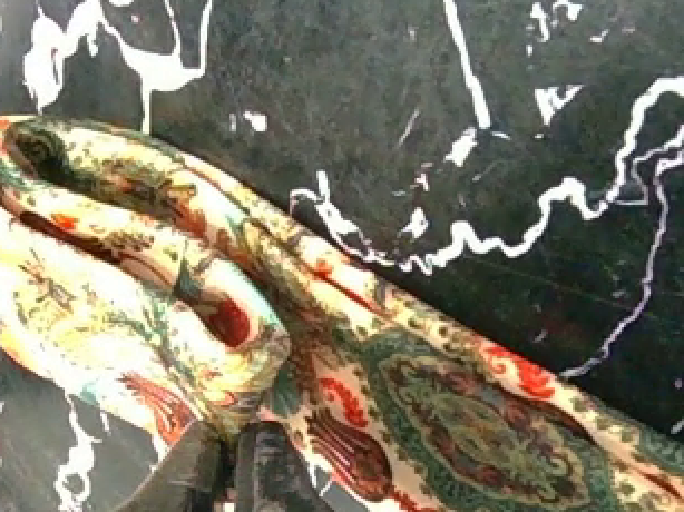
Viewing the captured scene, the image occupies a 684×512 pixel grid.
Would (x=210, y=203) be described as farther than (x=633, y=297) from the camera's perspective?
Yes

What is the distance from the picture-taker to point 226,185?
0.162 meters

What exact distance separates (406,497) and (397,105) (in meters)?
0.059

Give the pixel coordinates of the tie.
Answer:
(114, 283)

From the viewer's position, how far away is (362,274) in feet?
0.475

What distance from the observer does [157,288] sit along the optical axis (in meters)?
0.142

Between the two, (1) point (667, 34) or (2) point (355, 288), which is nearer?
(1) point (667, 34)

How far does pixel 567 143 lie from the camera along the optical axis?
11.9cm

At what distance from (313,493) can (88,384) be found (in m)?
0.059

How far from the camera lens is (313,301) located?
0.148m

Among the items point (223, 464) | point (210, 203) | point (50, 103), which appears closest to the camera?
point (223, 464)

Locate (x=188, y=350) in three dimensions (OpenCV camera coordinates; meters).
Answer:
(-0.022, 0.014, 0.138)

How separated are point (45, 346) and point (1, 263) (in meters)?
0.015

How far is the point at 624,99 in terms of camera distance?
112mm

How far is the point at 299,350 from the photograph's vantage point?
153 millimetres

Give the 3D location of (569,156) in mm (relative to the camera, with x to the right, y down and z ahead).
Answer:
(27, -12, 119)

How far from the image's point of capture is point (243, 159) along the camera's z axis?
0.522ft
